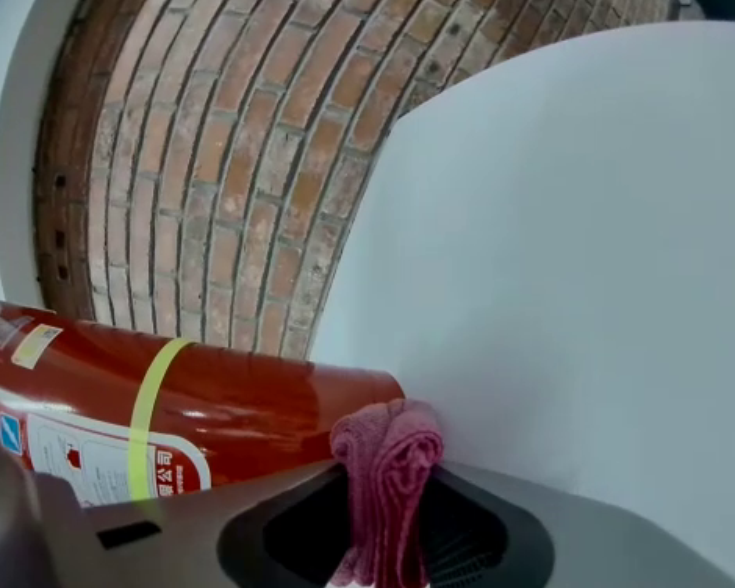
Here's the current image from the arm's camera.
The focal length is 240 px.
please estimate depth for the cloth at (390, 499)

The distance between the lens and the cloth at (390, 499) is 7 cm.

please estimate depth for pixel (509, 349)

The distance between the lens and pixel (509, 349) is 9 cm.

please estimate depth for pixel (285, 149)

The distance between the lens and pixel (285, 149) is 38 cm.

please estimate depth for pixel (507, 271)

The distance between the lens and pixel (507, 271) is 10 cm.

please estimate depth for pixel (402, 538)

The distance between the lens and pixel (402, 538) is 6 cm.

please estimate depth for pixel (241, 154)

The distance between the lens and pixel (241, 154) is 37 cm.

